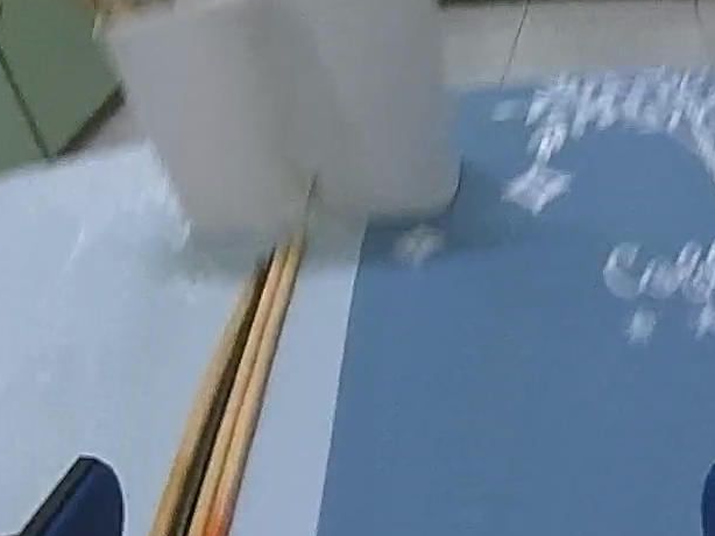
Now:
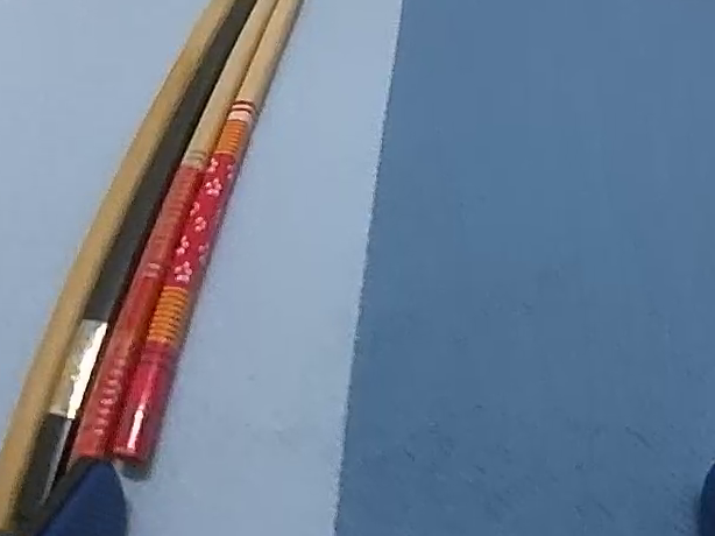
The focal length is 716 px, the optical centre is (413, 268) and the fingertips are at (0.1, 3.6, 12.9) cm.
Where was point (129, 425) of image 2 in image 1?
out of view
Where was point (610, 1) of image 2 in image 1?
[509, 348]
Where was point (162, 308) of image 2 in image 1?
out of view
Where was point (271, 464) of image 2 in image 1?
out of view
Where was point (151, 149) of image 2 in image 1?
out of view
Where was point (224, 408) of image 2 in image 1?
out of view
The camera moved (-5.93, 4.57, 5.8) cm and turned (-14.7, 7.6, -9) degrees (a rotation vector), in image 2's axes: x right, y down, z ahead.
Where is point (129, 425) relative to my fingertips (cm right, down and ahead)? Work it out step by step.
Same point in image 1: out of view, so can't triangulate
Estimated depth ≈ 11.5 cm
Right of the camera ≈ -4.9 cm
Down from the camera ≈ 2.7 cm
Offset = (right, down, depth) − fingertips = (-4.9, 2.7, 11.5) − (0.1, 3.6, 12.9) = (-5.0, -0.9, -1.4) cm
Between the fingers? no
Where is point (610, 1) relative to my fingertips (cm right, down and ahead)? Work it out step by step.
Same point in image 1: (509, 348)
Lens distortion: too large to triangulate
Estimated depth ≈ 20.1 cm
Right of the camera ≈ 6.0 cm
Down from the camera ≈ -8.1 cm
Offset = (right, down, depth) − fingertips = (6.0, -8.1, 20.1) − (0.1, 3.6, 12.9) = (5.9, -11.7, 7.2) cm
Between the fingers? no
